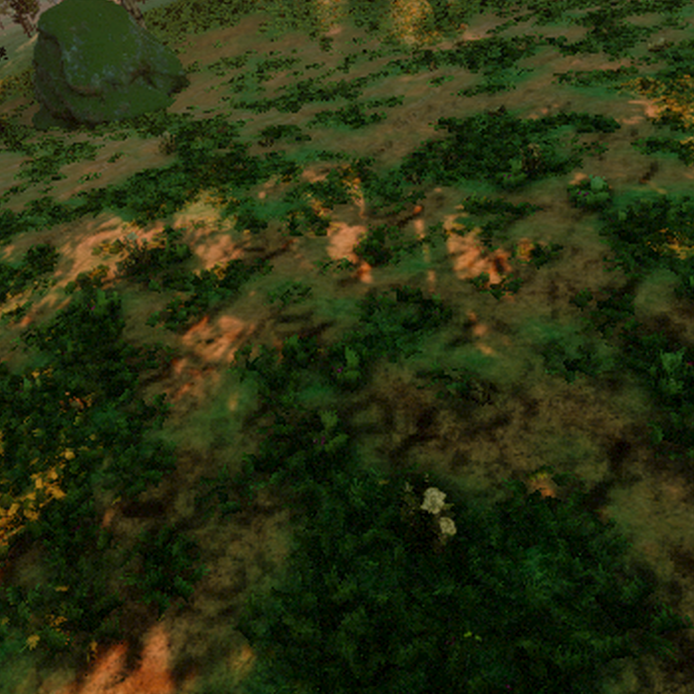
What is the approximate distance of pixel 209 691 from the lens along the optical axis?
6342mm

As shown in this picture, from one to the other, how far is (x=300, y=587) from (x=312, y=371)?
3481 millimetres

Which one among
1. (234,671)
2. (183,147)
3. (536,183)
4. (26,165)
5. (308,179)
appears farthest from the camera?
(26,165)

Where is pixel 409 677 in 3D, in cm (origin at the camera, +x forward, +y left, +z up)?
(623, -46, -281)

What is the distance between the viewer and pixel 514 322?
33.5 feet

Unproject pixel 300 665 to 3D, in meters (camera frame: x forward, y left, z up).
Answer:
(6.46, 0.51, -2.91)

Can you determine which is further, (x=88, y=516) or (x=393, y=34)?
(x=393, y=34)

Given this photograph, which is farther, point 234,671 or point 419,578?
point 419,578

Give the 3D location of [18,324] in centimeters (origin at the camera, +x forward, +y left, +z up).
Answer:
(1195, 663, 45)

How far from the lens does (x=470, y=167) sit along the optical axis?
51.3ft

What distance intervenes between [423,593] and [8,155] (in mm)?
23241

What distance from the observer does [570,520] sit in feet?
23.9

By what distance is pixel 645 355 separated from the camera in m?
9.22

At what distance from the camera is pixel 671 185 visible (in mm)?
13193

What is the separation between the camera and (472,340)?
9969 millimetres

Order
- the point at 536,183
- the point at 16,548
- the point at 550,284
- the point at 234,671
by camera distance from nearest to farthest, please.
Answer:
the point at 234,671
the point at 16,548
the point at 550,284
the point at 536,183

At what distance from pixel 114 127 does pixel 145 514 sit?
2078cm

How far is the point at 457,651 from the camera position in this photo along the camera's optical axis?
6.42 meters

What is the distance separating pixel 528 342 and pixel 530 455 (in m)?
2.20

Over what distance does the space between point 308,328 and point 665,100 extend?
11824 millimetres

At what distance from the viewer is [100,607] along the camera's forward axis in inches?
275

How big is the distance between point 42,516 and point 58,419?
79.0 inches

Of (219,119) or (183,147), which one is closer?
(183,147)
